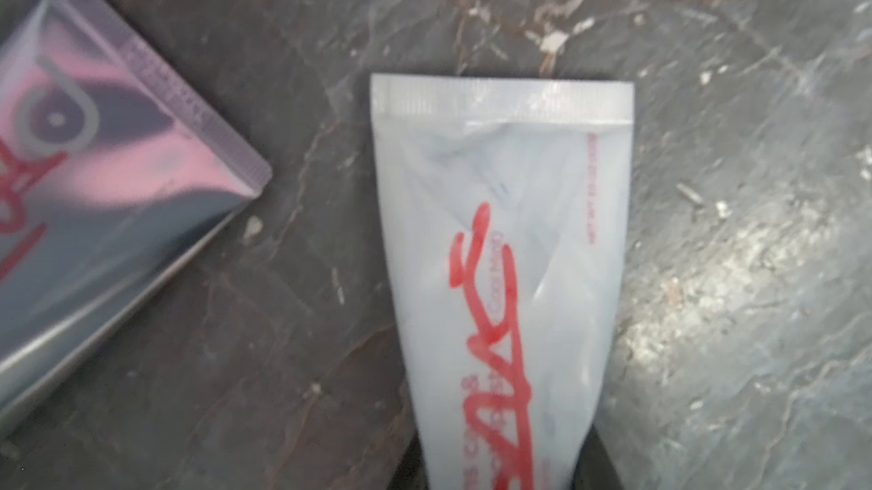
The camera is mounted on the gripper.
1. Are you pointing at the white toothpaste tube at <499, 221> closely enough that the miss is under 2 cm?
No
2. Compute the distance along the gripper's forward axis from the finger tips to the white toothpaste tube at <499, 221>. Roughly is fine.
About 1 cm
